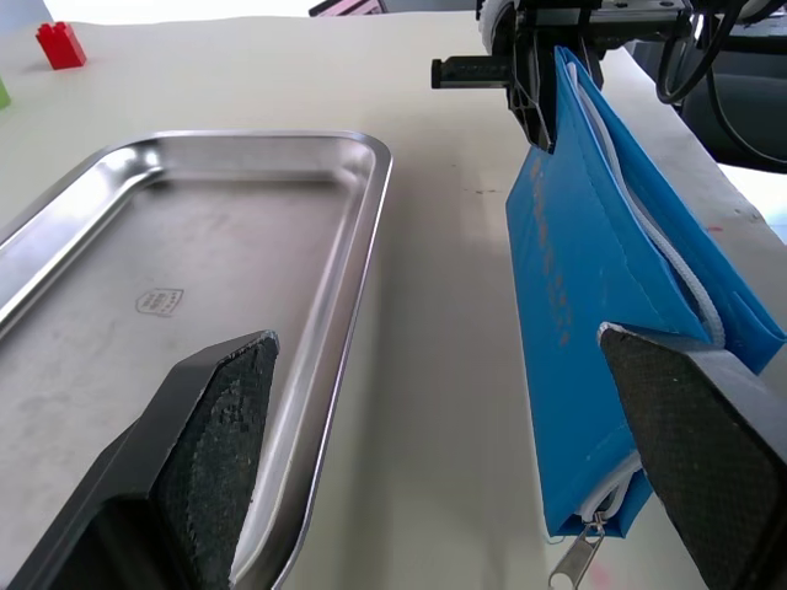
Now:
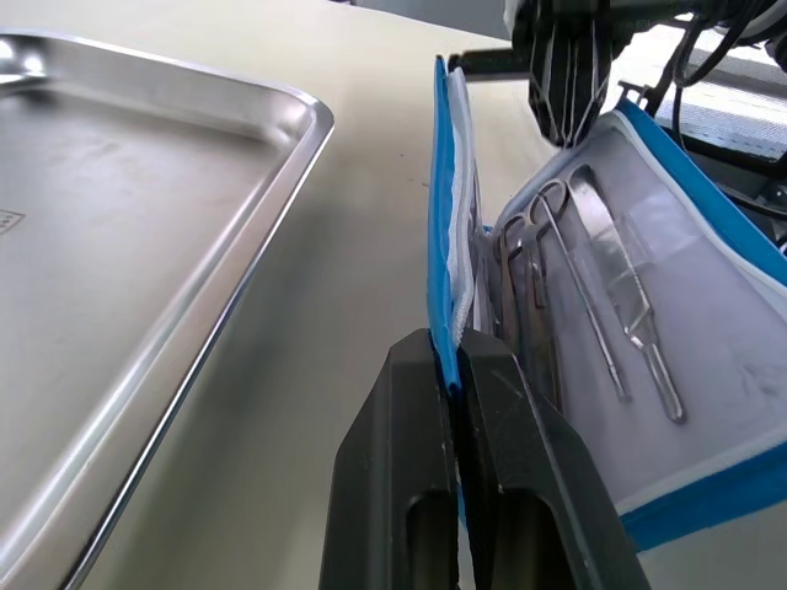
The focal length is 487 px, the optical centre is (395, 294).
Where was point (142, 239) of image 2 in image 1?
[267, 291]
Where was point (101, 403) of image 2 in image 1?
[278, 422]
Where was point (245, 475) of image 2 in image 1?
[384, 457]
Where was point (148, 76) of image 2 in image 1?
[235, 151]
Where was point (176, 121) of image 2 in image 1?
[263, 180]
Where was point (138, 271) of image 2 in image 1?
[272, 318]
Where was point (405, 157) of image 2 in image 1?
[456, 166]
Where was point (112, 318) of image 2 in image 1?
hidden
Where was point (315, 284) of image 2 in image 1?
[404, 302]
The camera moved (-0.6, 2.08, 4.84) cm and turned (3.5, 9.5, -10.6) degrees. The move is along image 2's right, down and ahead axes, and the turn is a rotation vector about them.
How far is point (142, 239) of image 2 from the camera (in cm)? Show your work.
In image 1: (267, 291)
Lens distortion: small
Without the rotation = (267, 291) rotated by (-3.5, -9.5, 10.6) degrees = (176, 289)
Disparity in y = 289 - 239 = 50 px
Pixels from centre = 289 - 294 = -5 px
Depth = (focal length × move down - pixels from centre × move ahead) / disparity = (487 × 2.08 - (-5) × 4.84) / 50 = (1012.96 - (-24.2)) / 50 = 1037.16 / 50 = 20.7 cm
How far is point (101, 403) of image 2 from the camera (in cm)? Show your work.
In image 1: (278, 422)
Lens distortion: small
Without the rotation = (278, 422) rotated by (-3.5, -9.5, 10.6) degrees = (159, 430)
Disparity in x = 159 - 101 = 58 px
Pixels from centre = 159 - 395 = -236 px
Depth = (focal length × move right - pixels from centre × move ahead) / disparity = (487 × (-0.6) - (-236) × 4.84) / 58 = (-292.2 - (-1142.24)) / 58 = 850.04 / 58 = 14.7 cm
